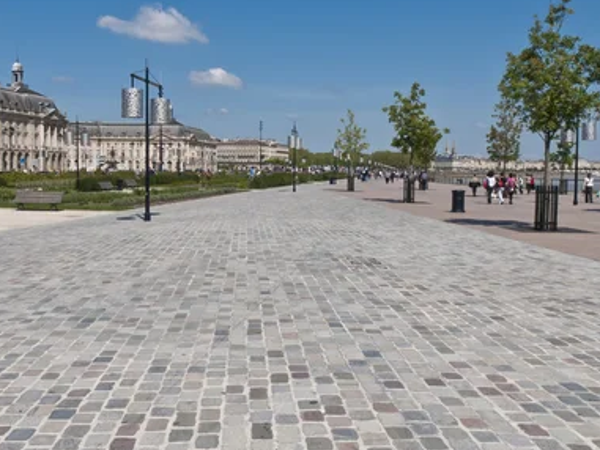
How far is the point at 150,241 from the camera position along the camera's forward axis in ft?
47.0

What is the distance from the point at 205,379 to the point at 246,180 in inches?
2475

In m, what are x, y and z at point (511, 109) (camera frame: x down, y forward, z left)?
(-8.61, 48.32, -15.54)

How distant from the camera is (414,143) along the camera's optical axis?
110ft

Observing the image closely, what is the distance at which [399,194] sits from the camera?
4578 cm

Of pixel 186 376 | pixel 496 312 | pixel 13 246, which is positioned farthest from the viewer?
pixel 13 246

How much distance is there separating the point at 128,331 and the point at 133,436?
2617 mm

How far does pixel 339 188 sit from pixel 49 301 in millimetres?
52842

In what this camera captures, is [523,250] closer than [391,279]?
No

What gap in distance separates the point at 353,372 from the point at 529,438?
1.55 meters

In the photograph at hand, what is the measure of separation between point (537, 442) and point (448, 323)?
3045mm

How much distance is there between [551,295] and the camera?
8.86m

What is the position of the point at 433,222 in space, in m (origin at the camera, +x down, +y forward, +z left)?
(-0.09, 20.82, -4.25)

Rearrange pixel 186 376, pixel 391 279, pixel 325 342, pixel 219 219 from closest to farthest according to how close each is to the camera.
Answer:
1. pixel 186 376
2. pixel 325 342
3. pixel 391 279
4. pixel 219 219

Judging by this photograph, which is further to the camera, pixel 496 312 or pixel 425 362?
pixel 496 312

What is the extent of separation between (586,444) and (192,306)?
15.4 feet

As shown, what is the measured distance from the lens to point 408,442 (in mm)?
3969

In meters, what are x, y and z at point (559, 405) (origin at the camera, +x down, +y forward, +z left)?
(1.27, 4.72, -1.82)

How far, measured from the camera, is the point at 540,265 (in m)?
11.7

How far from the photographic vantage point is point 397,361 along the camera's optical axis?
5.66 metres

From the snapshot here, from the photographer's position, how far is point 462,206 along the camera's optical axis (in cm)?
2609

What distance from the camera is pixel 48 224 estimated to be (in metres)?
18.9
